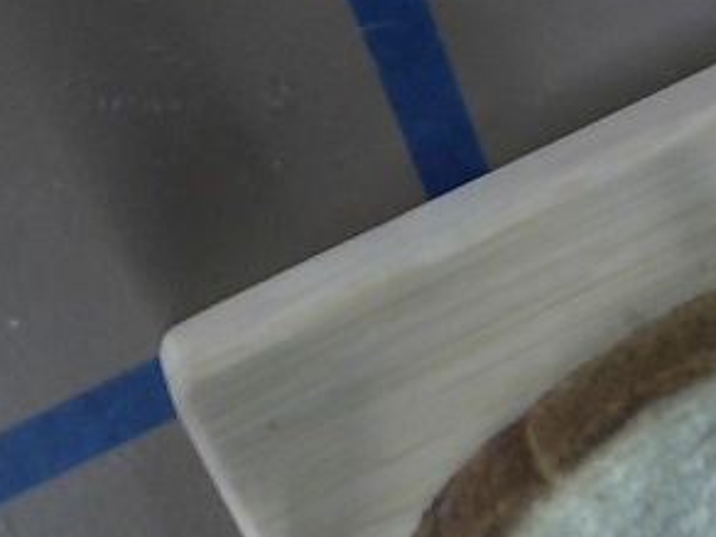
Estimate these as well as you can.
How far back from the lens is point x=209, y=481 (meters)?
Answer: approximately 0.169 m
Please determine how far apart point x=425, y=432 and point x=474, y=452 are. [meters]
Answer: approximately 0.008 m
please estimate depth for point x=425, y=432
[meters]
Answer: approximately 0.158 m
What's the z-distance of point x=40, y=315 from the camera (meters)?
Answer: approximately 0.154 m
